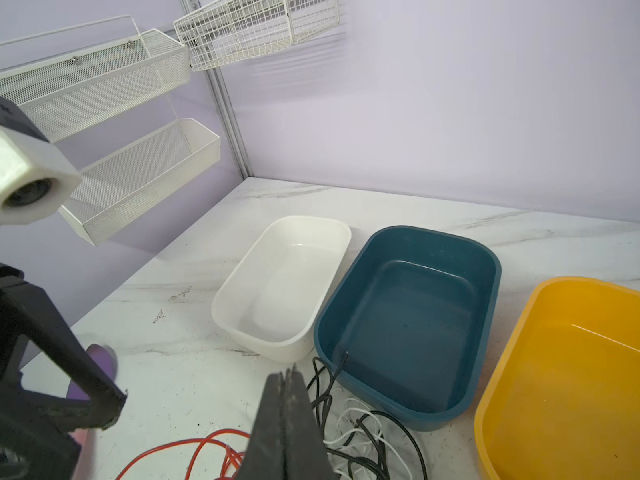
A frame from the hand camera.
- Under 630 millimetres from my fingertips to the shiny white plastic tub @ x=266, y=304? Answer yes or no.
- Yes
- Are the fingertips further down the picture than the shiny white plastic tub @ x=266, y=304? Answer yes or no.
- Yes
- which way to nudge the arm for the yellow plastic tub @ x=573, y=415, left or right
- Right
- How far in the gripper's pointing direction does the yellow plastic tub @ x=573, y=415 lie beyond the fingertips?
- 3.6 inches
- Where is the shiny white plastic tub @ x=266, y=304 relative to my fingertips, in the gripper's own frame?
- 0.9 inches to the left / 8.7 inches down / 11.7 inches forward
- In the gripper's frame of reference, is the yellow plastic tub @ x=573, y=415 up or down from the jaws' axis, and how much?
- 6.9 inches down
